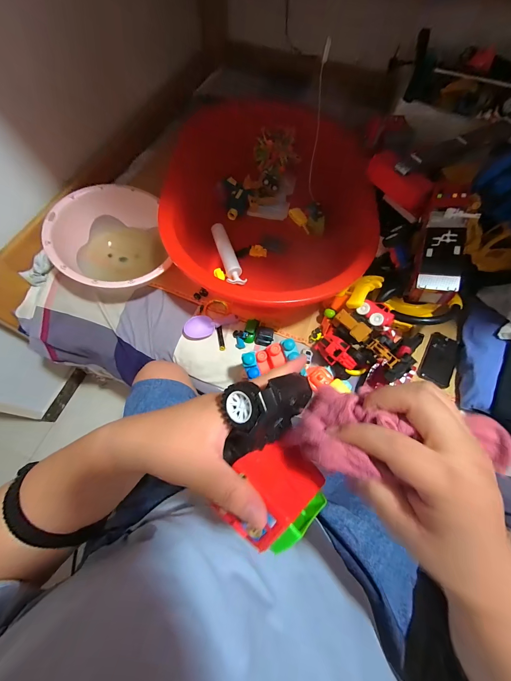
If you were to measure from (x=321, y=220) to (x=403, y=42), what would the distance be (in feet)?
2.040

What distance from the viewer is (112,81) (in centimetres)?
81.4

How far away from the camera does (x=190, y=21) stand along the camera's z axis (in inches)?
33.34

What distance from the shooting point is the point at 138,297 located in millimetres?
705

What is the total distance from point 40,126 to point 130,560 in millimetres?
1039

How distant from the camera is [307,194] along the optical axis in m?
0.943

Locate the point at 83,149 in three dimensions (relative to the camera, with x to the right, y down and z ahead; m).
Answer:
(-0.556, -0.619, 0.846)

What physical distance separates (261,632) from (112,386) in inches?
40.72

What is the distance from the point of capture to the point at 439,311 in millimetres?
636

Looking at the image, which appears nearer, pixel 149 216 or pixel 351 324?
pixel 351 324

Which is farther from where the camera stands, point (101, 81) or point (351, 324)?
point (101, 81)

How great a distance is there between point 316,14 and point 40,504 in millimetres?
1590

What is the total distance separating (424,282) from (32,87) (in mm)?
1078

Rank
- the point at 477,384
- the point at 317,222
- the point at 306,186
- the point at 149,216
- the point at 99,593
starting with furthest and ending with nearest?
the point at 306,186 → the point at 317,222 → the point at 149,216 → the point at 477,384 → the point at 99,593

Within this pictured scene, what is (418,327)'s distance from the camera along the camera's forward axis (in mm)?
700

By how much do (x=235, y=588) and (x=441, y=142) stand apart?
3.473 ft

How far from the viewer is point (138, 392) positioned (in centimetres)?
57.5

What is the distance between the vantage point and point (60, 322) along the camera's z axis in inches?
26.66

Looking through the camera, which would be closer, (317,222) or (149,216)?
(149,216)

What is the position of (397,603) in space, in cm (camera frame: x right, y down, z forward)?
(22.8, 42.1, 41.8)

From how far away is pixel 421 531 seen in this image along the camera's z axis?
0.163 m

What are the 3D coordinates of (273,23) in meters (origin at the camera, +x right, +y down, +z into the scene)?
(0.064, -1.151, 0.947)

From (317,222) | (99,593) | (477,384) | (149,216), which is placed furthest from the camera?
(317,222)
